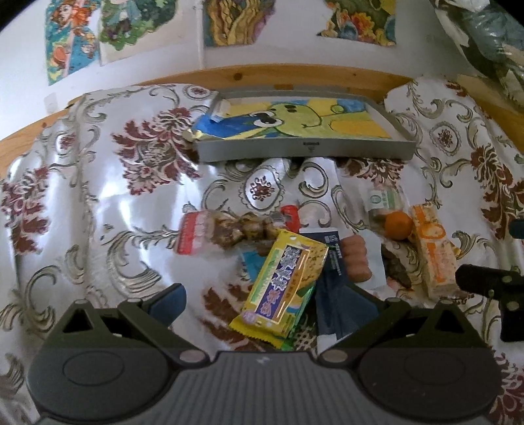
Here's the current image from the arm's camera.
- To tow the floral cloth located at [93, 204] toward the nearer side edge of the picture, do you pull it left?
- yes
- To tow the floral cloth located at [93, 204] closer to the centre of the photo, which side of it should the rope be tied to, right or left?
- right
